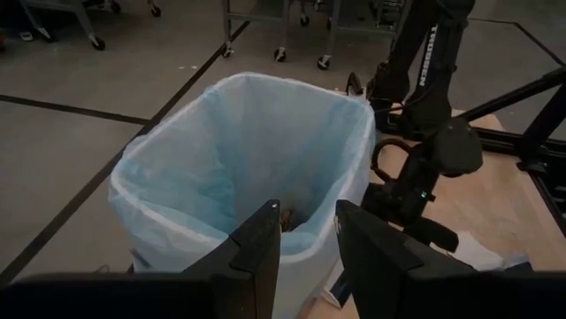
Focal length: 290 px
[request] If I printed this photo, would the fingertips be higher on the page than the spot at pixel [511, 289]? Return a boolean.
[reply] true
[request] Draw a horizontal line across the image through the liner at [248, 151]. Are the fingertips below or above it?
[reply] below
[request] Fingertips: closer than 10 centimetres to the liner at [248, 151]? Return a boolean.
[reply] false
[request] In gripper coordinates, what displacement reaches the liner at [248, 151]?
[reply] left by 5.8 centimetres, then down by 5.8 centimetres, then forward by 26.0 centimetres
